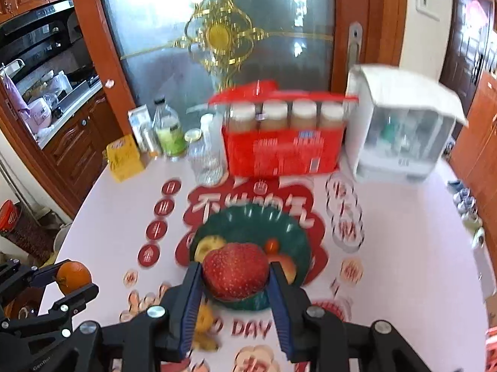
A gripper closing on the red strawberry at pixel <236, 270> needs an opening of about 1.3in.
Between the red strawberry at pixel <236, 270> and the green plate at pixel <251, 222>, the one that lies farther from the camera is the green plate.
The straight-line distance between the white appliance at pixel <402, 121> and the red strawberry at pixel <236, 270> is 21.0in.
